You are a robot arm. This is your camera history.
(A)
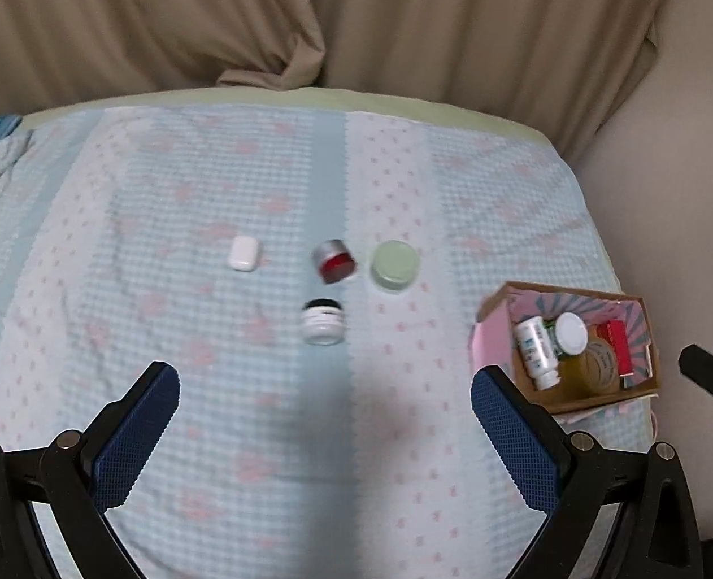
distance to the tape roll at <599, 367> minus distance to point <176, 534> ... 17.2 cm
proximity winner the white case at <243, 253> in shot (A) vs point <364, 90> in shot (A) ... The white case at <243, 253> in shot (A)
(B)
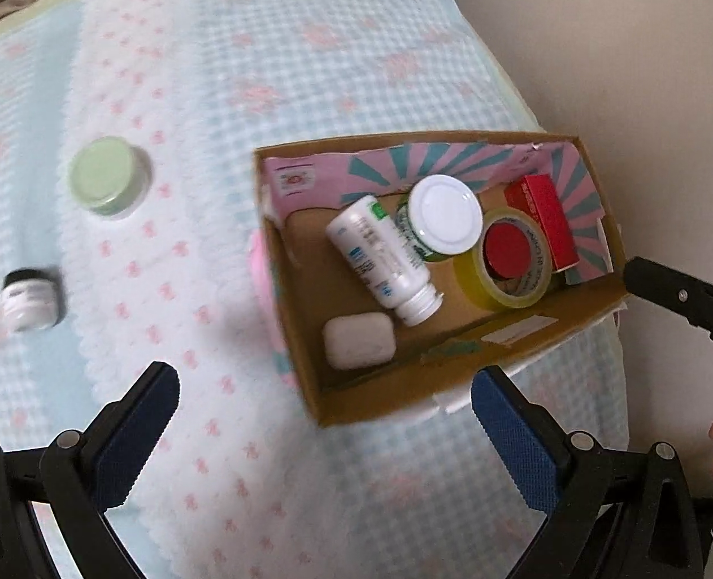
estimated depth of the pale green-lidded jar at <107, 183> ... 23.9 cm
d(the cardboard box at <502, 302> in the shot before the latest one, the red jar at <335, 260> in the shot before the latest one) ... 24.9 cm
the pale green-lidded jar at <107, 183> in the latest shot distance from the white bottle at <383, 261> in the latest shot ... 25.4 cm
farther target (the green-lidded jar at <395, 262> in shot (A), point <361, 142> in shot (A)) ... Point <361, 142> in shot (A)
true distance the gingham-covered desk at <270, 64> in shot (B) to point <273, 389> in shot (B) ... 34.9 cm
